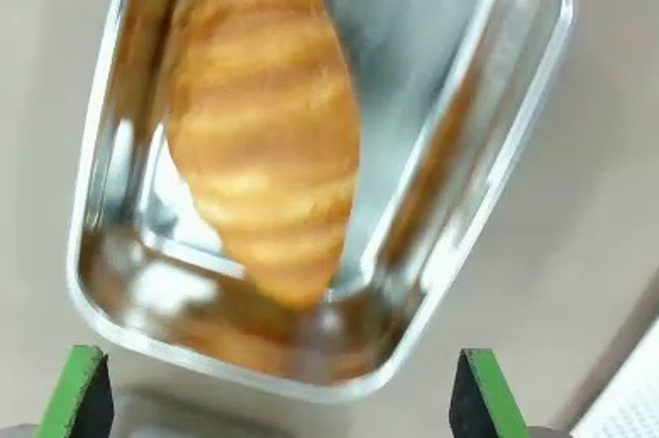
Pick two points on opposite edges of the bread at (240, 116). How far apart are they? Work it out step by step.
Actual span ≈ 6.3 cm
Edges: (170, 116), (358, 116)
Span in pixels = 358 - 170 = 188 px
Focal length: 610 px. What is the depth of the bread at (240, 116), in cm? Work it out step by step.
Distance from the camera = focal length * actual span / span in pixels = 610 * 6.3 / 188 = 20.4 cm
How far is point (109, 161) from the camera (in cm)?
21.2
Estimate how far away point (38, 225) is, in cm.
26.8
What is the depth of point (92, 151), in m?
0.191
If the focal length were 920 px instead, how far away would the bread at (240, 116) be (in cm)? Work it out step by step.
Distance from the camera = focal length * actual span / span in pixels = 920 * 6.3 / 188 = 30.8 cm
